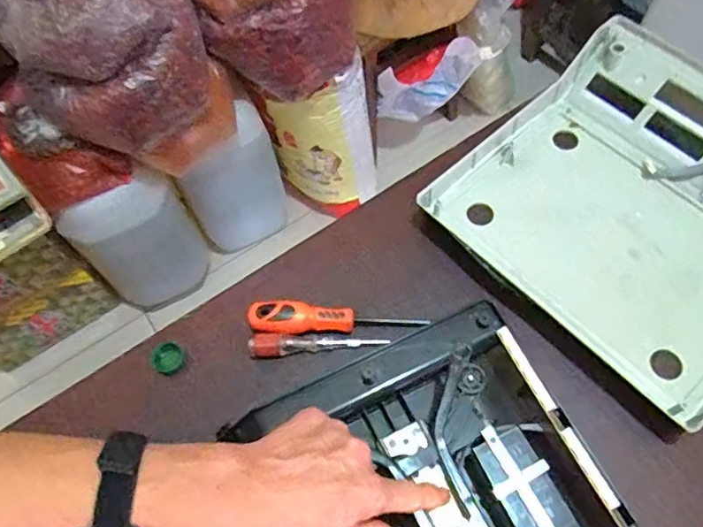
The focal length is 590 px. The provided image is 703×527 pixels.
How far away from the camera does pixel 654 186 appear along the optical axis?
0.663 m

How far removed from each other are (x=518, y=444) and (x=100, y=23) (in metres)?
0.809

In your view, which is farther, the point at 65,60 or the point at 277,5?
the point at 277,5

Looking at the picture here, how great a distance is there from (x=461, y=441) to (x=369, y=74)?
1024mm

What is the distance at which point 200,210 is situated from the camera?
4.357 ft

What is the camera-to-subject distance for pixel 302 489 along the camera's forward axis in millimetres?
379

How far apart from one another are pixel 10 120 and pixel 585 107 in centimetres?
98.3

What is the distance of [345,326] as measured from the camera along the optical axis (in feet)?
1.955

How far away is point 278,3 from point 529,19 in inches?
40.27

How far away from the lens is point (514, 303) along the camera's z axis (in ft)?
2.042

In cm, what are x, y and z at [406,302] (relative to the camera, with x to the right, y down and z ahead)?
(6.1, 4.3, 64.5)

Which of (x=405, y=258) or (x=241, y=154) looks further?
(x=241, y=154)

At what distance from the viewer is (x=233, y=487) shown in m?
0.367

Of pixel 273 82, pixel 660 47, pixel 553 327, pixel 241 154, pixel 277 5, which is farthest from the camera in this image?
pixel 241 154

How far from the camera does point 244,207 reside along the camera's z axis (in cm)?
146.2

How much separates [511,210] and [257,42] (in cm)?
62.4

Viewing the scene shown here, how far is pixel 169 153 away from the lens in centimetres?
109.2

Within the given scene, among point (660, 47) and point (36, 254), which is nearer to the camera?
point (660, 47)

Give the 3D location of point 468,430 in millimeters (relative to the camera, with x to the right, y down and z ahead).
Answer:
(107, 153, 536)

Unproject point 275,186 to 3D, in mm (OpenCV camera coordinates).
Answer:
(-189, -193, 1458)

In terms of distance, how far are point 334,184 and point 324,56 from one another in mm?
394

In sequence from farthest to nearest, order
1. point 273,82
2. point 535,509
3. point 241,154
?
point 241,154 > point 273,82 > point 535,509

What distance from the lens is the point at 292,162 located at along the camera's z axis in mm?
1418
